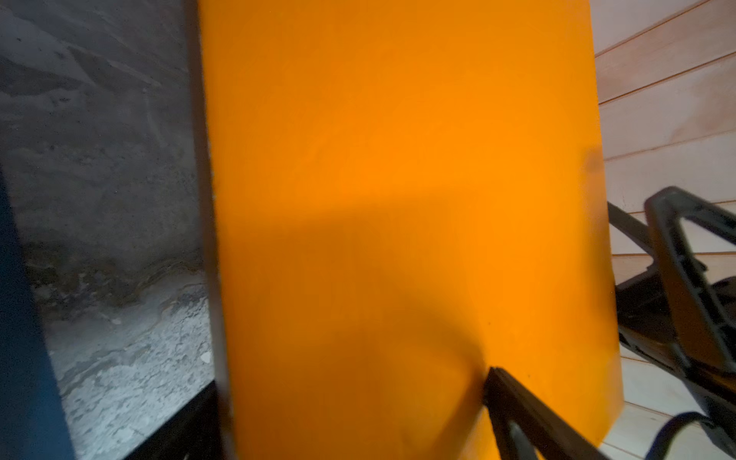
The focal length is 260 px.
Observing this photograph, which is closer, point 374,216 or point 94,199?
point 374,216

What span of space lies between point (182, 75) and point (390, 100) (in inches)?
5.77

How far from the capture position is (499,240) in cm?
9.3

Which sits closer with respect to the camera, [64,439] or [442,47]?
[442,47]

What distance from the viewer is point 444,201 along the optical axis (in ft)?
0.26

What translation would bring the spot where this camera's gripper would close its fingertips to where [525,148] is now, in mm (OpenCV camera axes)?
(68, -84, 11)

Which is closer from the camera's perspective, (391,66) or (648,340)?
(391,66)

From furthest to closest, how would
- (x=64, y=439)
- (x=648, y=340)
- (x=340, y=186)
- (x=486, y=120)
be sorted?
(x=648, y=340) > (x=64, y=439) > (x=486, y=120) > (x=340, y=186)

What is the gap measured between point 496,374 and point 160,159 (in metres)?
0.18

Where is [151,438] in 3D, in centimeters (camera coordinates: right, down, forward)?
(-5.1, 4.6, 6.2)

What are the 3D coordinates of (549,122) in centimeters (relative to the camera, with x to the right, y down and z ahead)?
(8.7, -4.9, 12.0)

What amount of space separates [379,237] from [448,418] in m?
0.06

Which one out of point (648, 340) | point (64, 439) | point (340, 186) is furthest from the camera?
point (648, 340)

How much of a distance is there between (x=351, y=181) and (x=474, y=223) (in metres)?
0.05

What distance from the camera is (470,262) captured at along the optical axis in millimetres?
84

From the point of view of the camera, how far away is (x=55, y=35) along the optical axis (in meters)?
0.12

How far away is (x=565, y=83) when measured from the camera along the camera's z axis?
133mm

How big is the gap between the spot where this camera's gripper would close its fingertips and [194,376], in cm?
10.8

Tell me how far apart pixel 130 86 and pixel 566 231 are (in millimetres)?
235

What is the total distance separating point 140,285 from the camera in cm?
13.4

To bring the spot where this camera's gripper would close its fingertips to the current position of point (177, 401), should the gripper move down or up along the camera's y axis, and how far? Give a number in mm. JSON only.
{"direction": "down", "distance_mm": 34}

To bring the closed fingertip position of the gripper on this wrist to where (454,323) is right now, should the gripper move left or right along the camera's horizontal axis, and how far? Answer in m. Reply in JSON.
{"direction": "right", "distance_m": 0.029}

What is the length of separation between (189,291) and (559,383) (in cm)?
19.1

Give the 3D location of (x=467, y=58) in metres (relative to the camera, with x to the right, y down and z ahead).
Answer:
(0.035, -0.055, 0.086)

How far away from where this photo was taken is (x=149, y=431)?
0.435 ft

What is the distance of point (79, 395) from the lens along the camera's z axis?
120mm

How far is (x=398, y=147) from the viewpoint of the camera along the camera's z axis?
0.225ft
